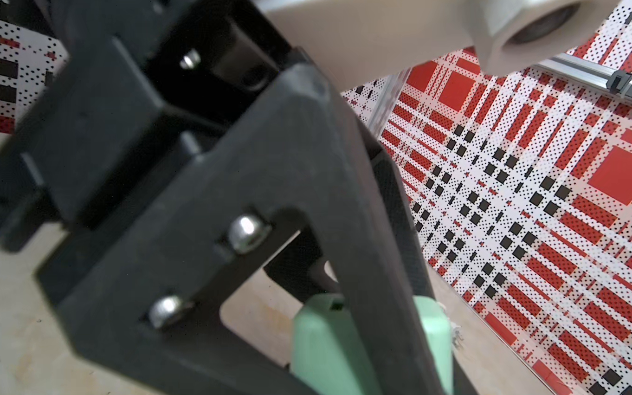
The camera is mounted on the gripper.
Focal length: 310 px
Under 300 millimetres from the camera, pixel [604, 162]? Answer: No
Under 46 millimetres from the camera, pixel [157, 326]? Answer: No
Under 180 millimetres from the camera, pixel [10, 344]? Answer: No
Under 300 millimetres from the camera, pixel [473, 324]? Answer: No
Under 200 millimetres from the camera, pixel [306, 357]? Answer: Yes
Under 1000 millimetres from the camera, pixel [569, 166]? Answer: Yes
